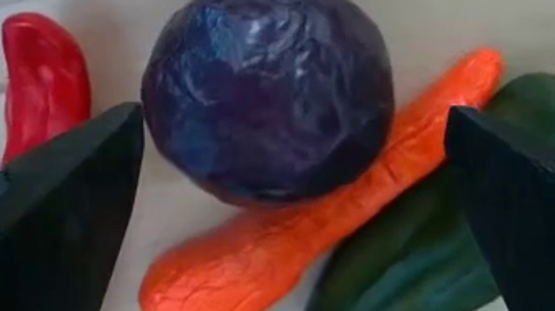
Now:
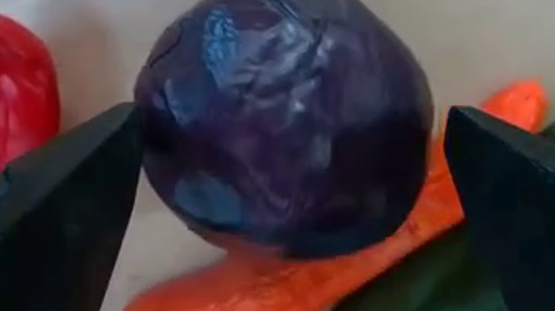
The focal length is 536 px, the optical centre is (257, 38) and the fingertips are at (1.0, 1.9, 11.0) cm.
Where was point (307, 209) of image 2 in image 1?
[304, 167]
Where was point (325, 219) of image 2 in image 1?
[320, 174]
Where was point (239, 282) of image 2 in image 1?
[251, 233]
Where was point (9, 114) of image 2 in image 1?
[48, 98]
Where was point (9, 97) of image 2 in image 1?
[47, 83]
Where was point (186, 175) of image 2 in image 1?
[199, 147]
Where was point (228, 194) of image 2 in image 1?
[235, 161]
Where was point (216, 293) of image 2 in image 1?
[231, 245]
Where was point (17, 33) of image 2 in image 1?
[51, 28]
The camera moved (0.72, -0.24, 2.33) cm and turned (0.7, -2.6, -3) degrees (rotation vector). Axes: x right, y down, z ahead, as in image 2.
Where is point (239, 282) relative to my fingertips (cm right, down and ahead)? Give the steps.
Match in image 1: (251, 233)
Lens distortion: small
With the camera's turn undone = (251, 233) rotated by (-0.7, 2.6, 3) degrees = (265, 241)
Disparity in y = 241 - 282 = -41 px
Pixels from centre = 241 - 38 = 203 px
Depth = (focal length · move down - pixels from centre · move ahead) / disparity = (536 · (-0.24) - 203 · 2.33) / (-41) = (-128.64 - 472.99) / (-41) = -601.63 / (-41) = 14.7 cm
Right of the camera = (x - centre x) · depth / focal length = (239 - 257) · 14.7 / 536 = -0.5 cm
Down from the camera = (y - centre y) · depth / focal length = (282 - 38) · 14.7 / 536 = 6.7 cm
From the fingertips = (right, down, depth) - fingertips = (-0.5, 6.7, 14.7) - (1.0, 1.9, 11.0) = (-1.5, 4.8, 3.7) cm
Between the fingers? no
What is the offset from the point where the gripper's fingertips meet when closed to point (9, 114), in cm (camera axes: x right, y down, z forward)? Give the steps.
Match in image 1: (48, 98)
Lens distortion: small
With the camera's turn undone = (48, 98) rotated by (-0.7, 2.6, 3) degrees = (72, 93)
Disparity in x = 72 - 9 = 63 px
Pixels from centre = 72 - 257 = -185 px
Depth = (focal length · move right - pixels from centre · move ahead) / disparity = (536 · 0.72 - (-185) · 2.33) / 63 = (385.92 - (-431.05)) / 63 = 816.97 / 63 = 13.0 cm
Right of the camera = (x - centre x) · depth / focal length = (9 - 257) · 13.0 / 536 = -6.0 cm
Down from the camera = (y - centre y) · depth / focal length = (114 - 38) · 13.0 / 536 = 1.8 cm
From the fingertips = (right, down, depth) - fingertips = (-6.0, 1.8, 13.0) - (1.0, 1.9, 11.0) = (-7.0, -0.1, 2.0) cm
Between the fingers? no
